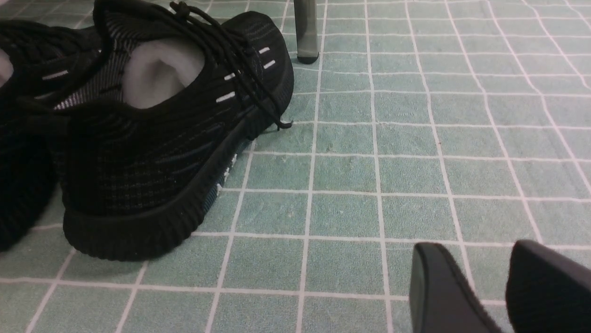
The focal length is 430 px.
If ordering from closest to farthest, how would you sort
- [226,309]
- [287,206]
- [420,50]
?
1. [226,309]
2. [287,206]
3. [420,50]

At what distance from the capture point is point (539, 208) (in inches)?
10.94

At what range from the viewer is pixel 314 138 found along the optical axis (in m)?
0.351

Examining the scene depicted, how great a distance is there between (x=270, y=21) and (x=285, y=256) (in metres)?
0.215

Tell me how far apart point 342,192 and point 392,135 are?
3.00 inches

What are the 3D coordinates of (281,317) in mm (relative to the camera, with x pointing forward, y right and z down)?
(236, -8, 84)

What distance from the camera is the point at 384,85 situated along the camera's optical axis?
0.402 metres

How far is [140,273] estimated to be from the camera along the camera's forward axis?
0.882 ft

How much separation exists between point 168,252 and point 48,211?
110 mm

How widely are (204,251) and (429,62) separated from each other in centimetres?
29.0

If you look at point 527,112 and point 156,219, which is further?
point 527,112

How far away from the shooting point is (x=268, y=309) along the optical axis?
241 millimetres

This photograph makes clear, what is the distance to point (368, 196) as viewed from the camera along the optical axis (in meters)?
0.297

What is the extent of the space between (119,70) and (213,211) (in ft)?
0.384

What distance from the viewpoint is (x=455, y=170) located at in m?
0.310

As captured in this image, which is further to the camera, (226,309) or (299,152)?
(299,152)

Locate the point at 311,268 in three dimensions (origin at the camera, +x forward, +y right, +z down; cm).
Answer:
(25.8, 1.0, 6.2)

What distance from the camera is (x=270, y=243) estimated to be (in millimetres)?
275

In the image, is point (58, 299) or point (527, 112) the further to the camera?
point (527, 112)

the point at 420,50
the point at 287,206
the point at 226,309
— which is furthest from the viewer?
the point at 420,50

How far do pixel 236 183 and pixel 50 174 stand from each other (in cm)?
13.8

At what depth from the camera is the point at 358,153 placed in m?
0.333

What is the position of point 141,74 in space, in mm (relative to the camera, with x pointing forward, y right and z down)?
(287, -102, -60)
